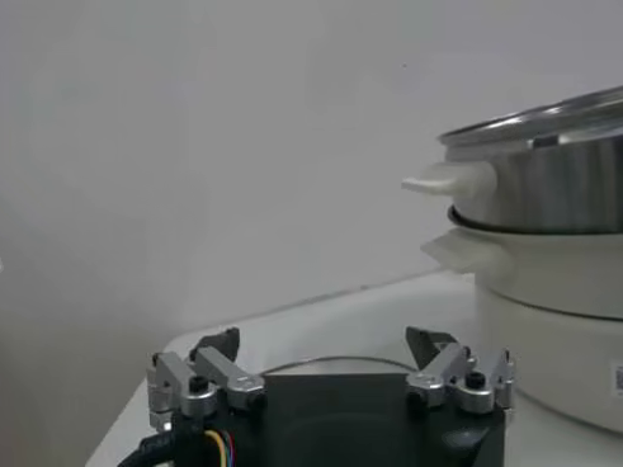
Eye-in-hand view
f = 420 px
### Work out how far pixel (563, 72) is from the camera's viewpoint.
64.6 centimetres.

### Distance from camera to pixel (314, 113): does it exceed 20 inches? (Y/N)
Y.

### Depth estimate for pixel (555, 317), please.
28.1 centimetres.

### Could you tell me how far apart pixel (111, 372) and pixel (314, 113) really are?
55.2 centimetres.

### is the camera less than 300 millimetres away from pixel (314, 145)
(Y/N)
N.

